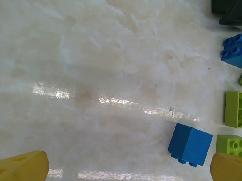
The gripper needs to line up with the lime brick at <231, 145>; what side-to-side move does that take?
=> Right: 133 mm.
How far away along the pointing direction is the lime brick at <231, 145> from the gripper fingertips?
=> 95 mm.
